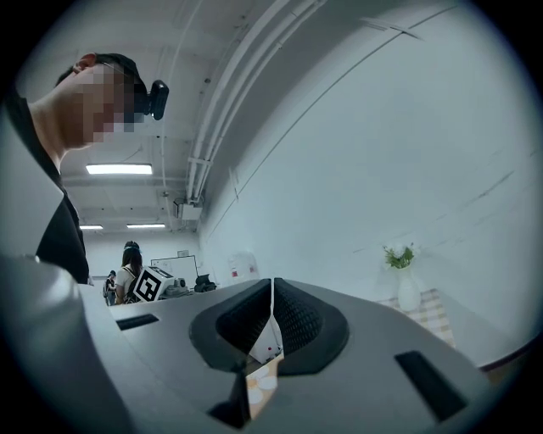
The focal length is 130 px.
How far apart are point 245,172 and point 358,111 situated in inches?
54.96

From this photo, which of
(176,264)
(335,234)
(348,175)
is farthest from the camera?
(176,264)

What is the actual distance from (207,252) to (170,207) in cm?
175.8

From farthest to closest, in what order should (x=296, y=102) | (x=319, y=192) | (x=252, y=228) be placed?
(x=252, y=228) → (x=296, y=102) → (x=319, y=192)

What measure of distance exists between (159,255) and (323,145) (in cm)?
572.5

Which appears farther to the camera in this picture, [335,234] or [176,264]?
[176,264]

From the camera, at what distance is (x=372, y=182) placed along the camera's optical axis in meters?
0.574

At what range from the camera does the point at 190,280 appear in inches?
112.70

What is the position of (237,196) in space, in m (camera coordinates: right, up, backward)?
(-0.516, 0.299, -1.849)

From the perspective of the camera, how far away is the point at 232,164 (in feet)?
6.511

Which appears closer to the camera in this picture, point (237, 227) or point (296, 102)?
point (296, 102)

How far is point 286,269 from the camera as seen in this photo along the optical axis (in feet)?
3.579

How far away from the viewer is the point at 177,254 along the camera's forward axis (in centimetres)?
416.9

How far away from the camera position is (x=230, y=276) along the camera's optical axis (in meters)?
2.193

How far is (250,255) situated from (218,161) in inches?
86.77

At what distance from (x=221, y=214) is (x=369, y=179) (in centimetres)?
241.9

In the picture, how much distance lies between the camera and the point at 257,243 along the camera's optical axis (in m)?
1.450

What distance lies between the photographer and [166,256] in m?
3.899

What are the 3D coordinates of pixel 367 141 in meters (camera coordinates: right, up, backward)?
(0.539, 0.425, -0.564)

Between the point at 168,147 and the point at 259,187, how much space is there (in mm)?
2324

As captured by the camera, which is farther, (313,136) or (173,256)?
(173,256)

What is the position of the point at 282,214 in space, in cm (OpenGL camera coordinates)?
(9.6, 2.1, -111.9)

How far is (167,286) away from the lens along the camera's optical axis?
0.195 meters
